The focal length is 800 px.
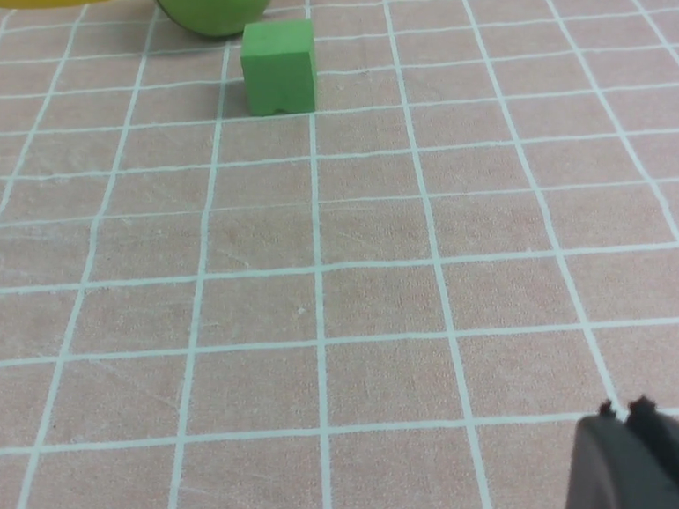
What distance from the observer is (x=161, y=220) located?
0.356 m

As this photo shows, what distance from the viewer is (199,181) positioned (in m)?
0.377

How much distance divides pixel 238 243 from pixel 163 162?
0.077 metres

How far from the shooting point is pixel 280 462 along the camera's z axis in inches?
10.14

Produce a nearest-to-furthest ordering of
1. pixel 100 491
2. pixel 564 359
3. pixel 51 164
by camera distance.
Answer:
pixel 100 491
pixel 564 359
pixel 51 164

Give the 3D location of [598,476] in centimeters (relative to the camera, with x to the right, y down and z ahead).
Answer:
(3.0, 2.6, 9.4)

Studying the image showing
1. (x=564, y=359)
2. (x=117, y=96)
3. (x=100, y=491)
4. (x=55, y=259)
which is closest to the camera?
(x=100, y=491)

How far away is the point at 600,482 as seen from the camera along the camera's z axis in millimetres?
93

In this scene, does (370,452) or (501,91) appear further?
(501,91)

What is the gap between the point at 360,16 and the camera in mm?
497

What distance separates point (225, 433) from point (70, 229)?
140 millimetres

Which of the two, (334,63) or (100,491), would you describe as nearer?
(100,491)

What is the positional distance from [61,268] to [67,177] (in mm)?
68

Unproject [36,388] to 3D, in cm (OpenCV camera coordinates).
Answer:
(-11.0, 4.9, 28.6)

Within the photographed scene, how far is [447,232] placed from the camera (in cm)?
34.0

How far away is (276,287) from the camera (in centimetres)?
32.0

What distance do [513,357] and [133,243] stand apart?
0.168m

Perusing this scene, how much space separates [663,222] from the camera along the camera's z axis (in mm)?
338

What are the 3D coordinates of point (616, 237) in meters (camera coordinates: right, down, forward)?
(0.113, -0.007, 0.332)

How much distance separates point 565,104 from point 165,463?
0.881 ft

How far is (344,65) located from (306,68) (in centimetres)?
5.6

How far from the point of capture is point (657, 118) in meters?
0.395

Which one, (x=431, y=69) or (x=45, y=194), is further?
(x=431, y=69)
